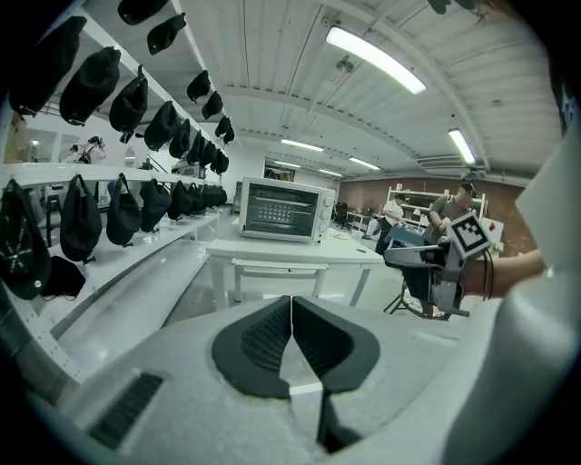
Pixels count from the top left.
Input: Going by depth from the camera, is the spot at pixel (382, 271) the nearer one relative to the spot at pixel (185, 142)? Reply YES or NO.
Output: NO
Input: Which one is deeper in the image, the spot at pixel (392, 284) or the spot at pixel (251, 215)?
Output: the spot at pixel (392, 284)
Input: From this vantage point, how far off is the spot at pixel (398, 122)? In centimeters, please.
Output: 187cm
Input: Which one is closer to the lens, the spot at pixel (390, 187) or the spot at pixel (280, 103), in this image?
Output: the spot at pixel (280, 103)
Input: how far apart the spot at pixel (382, 271) and the spot at pixel (185, 142)
In centimeters, please.
Output: 307cm
